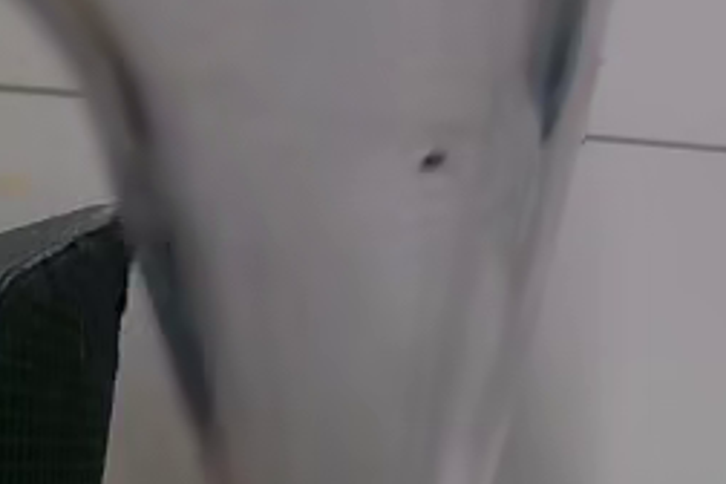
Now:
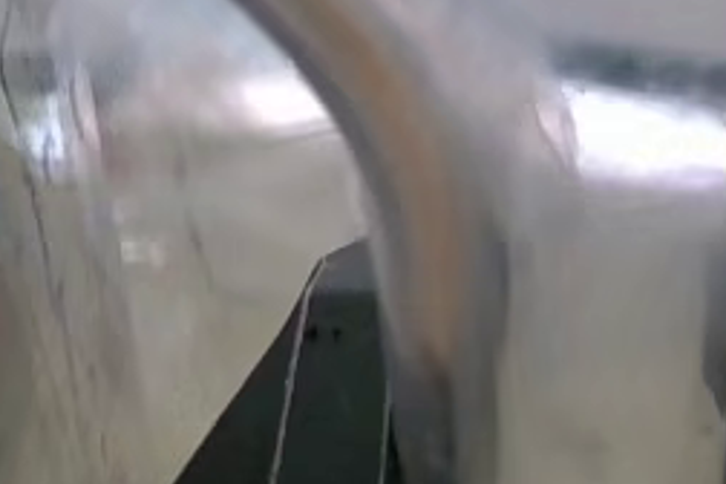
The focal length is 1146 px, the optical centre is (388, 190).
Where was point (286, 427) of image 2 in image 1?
on the gripper
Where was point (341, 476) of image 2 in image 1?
on the gripper
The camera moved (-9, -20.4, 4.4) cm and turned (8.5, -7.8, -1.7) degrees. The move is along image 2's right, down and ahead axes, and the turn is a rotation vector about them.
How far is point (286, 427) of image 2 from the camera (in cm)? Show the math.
Match in image 1: it moves with the camera, so can't triangulate
Depth ≈ 6.8 cm
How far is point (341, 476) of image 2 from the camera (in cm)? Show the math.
Match in image 1: it moves with the camera, so can't triangulate
Depth ≈ 6.5 cm
